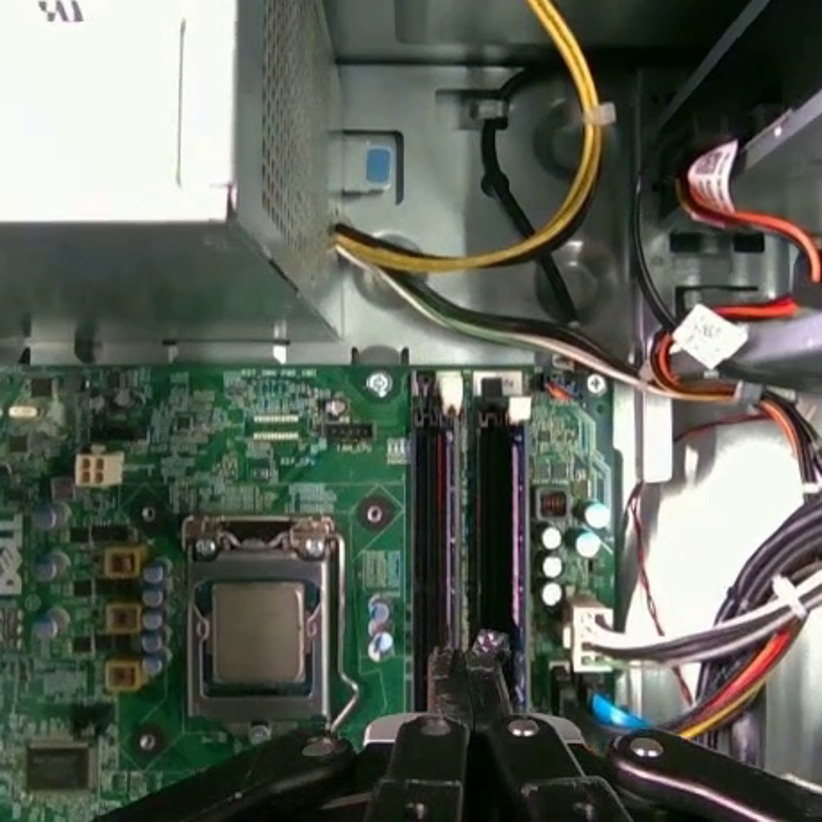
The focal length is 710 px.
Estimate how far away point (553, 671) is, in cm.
22.9
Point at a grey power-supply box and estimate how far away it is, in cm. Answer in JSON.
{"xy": [50, 109], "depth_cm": 9.6}
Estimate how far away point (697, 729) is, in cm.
18.6
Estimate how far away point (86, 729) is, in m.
0.232
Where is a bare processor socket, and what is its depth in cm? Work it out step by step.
Pixel: (260, 635)
Endpoints: (258, 517), (265, 718)
Apparent size = √((265 − 258)² + (718 − 517)²) = 201 px
True size ≈ 6.5 cm
Distance from the camera = focal length × true size / apparent size = 710 × 6.5 / 201 = 23.0 cm
